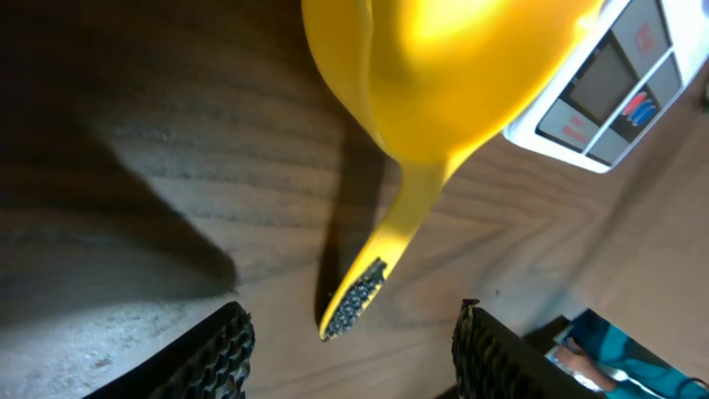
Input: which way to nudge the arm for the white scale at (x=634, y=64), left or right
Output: right
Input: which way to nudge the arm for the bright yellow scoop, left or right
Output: right
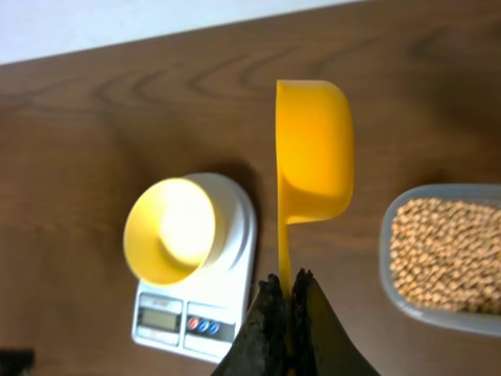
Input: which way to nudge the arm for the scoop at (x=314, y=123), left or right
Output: right
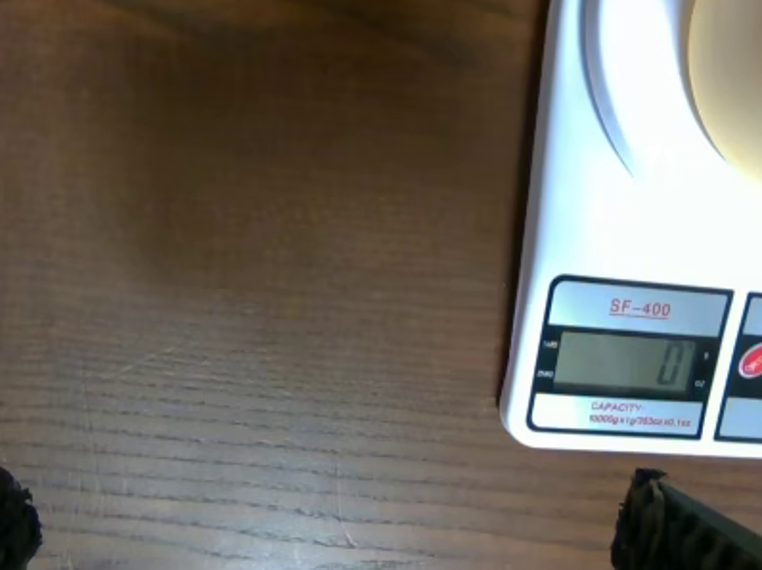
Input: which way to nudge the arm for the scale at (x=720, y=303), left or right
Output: right
